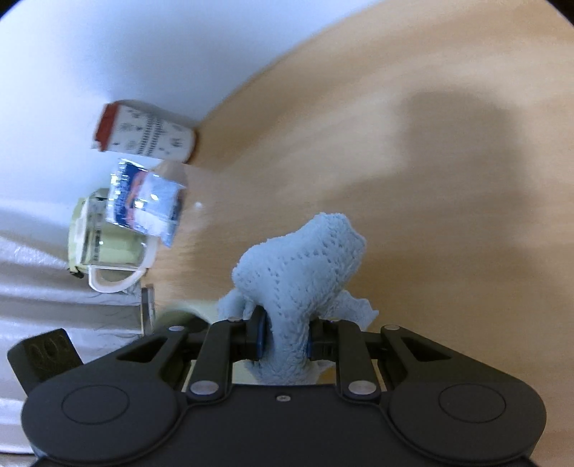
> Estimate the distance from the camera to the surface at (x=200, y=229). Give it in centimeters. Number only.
38.6
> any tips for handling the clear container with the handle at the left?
grip it gently and keep it upright
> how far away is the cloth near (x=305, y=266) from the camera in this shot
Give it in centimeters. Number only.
10.4
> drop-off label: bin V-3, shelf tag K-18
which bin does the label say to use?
The label says bin V-3.
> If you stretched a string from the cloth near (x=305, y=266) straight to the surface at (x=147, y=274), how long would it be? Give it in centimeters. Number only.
58.9
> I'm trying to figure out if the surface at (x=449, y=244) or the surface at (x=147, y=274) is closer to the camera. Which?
surface at (x=449, y=244)
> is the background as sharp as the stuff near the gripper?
No, the items further back look softer and a bit blurry.
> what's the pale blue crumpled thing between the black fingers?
a bunched-up cloth
